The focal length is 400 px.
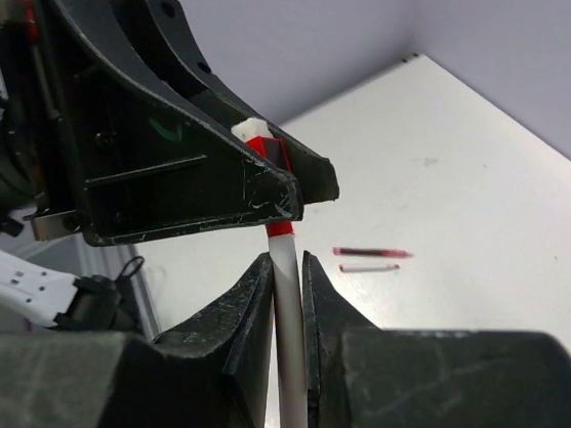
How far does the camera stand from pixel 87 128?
0.15 meters

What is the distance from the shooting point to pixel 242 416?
0.08 metres

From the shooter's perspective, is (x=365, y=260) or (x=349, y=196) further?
(x=349, y=196)

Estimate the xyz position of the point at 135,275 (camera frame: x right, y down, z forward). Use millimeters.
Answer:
(-255, 106, 697)

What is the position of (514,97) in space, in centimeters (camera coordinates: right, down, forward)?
(39.7, -20.2, 67.7)

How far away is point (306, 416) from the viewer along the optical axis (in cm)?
12.9

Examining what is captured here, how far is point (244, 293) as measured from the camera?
0.10 m

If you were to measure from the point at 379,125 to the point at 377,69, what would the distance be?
0.660 feet

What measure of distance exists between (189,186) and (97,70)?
0.05 m

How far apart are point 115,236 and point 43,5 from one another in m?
0.08

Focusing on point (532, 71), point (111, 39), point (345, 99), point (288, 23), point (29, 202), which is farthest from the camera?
point (345, 99)

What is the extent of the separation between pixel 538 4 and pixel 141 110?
634mm

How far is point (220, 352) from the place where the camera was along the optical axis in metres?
0.07

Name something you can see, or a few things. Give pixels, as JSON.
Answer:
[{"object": "red band", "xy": [281, 228]}]

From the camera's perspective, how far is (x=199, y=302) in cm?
64.6

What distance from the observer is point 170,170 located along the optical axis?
14.1cm

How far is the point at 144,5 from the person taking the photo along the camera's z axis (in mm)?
166

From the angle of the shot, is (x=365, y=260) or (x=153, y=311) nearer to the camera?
(x=365, y=260)
